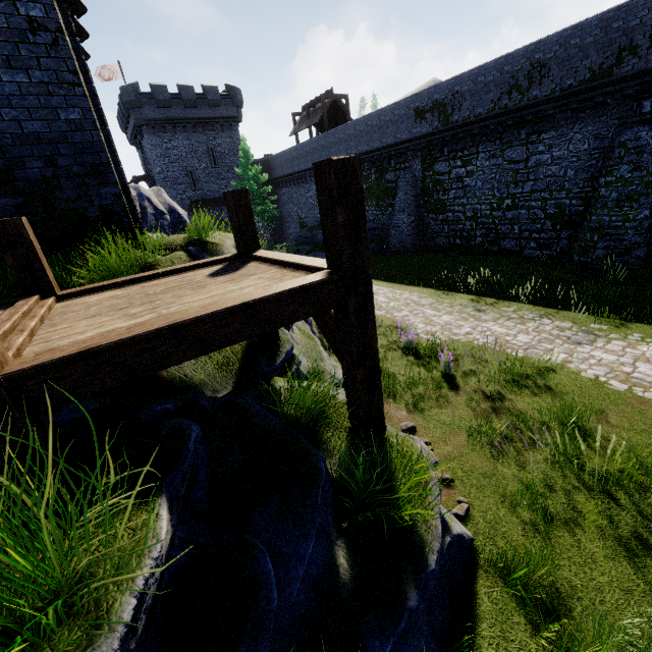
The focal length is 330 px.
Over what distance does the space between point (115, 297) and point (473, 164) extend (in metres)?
22.3

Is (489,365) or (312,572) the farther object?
(489,365)

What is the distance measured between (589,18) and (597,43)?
107cm

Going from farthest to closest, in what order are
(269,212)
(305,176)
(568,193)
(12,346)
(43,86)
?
(305,176) → (269,212) → (568,193) → (43,86) → (12,346)

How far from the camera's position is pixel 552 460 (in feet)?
18.3

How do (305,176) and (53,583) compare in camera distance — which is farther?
(305,176)

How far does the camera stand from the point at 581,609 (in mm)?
3547

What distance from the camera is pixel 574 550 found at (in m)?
4.27

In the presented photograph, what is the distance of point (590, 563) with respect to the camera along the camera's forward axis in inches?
161

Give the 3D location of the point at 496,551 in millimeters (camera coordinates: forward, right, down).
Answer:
(4234, 2216, 2931)

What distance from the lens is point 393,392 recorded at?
804 cm

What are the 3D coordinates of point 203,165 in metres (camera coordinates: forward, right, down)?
(35.97, -13.54, -17.70)

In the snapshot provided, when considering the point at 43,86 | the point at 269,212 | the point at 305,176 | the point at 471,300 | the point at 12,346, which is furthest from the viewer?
the point at 305,176

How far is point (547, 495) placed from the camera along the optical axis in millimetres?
5016

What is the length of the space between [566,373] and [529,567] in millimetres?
5334

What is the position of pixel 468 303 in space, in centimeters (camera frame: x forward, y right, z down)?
(1313, 573, -92)

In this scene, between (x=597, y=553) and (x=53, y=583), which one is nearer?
(x=53, y=583)

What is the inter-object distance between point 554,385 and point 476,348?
2.10 metres

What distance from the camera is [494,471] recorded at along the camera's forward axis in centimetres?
555

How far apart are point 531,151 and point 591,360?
14.6 meters

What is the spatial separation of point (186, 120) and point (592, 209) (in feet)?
119

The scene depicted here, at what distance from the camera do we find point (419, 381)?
8133 mm

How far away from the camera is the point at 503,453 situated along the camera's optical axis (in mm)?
5859
